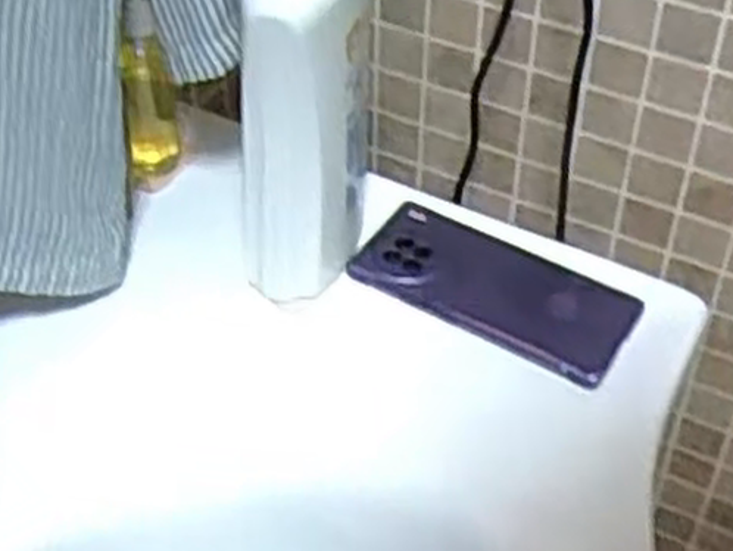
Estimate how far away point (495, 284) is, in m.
0.689
